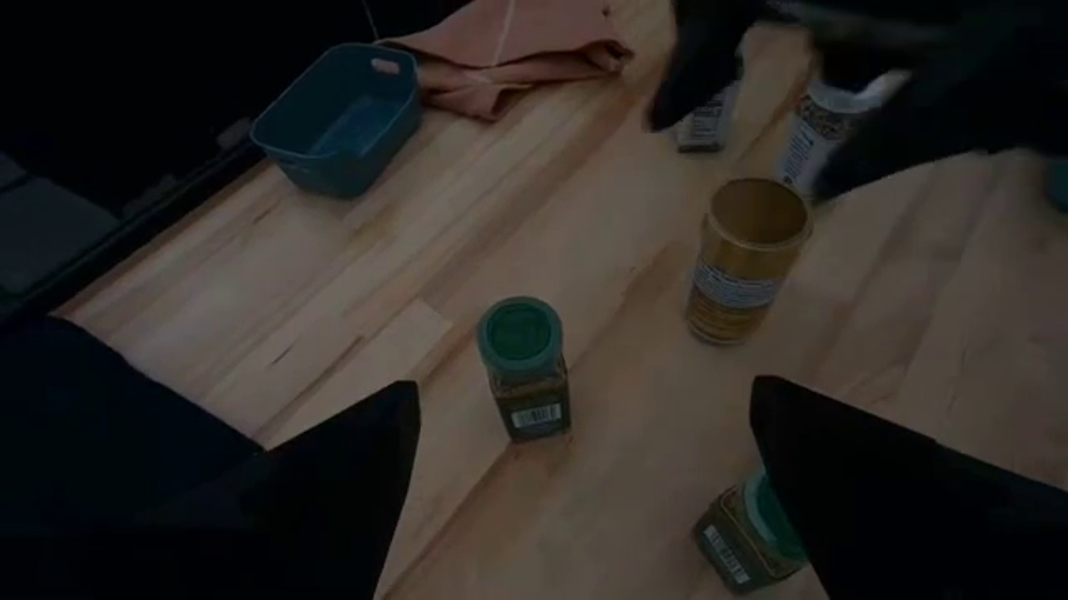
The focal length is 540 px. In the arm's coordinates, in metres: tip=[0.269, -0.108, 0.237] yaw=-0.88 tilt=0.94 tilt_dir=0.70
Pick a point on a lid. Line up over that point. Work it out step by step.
Lid: at (521, 330)
Going straight down, the gripper lands at: (564, 572)
Gap right in the picture ≈ -0.022 m
Gap up in the picture ≈ 0.102 m
Picture right, in the arm's axes = (cos(yaw), sin(yaw)) = (cos(-0.88), sin(-0.88)) = (0.637, -0.771)
Picture up, in the arm's axes = (-sin(yaw), cos(yaw)) = (0.771, 0.637)
Move = gap right × picture right + gap up × picture up = -0.022 × (0.637, -0.771) + 0.102 × (0.771, 0.637) = (0.065, 0.082) m
New position = tip + move = (0.269, -0.108) + (0.065, 0.082) = (0.334, -0.026) m
Distance to move = √(0.065² + 0.082²) = 0.105 m
Lined up already (within 0.02 m)? 0.105 ≥ 0.02, so no
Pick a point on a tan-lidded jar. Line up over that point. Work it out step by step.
Tan-lidded jar: at (758, 217)
Going straight down, the gripper lands at: (564, 572)
Gap right in the picture ≈ 0.112 m
Gap up in the picture ≈ 0.165 m
Picture right, in the arm's axes = (cos(yaw), sin(yaw)) = (cos(-0.88), sin(-0.88)) = (0.637, -0.771)
Picture up, in the arm's axes = (-sin(yaw), cos(yaw)) = (0.771, 0.637)
Move = gap right × picture right + gap up × picture up = 0.112 × (0.637, -0.771) + 0.165 × (0.771, 0.637) = (0.199, 0.019) m
New position = tip + move = (0.269, -0.108) + (0.199, 0.019) = (0.468, -0.089) m
Distance to move = √(0.199² + 0.019²) = 0.200 m
Lined up already (within 0.02 m)? 0.200 ≥ 0.02, so no
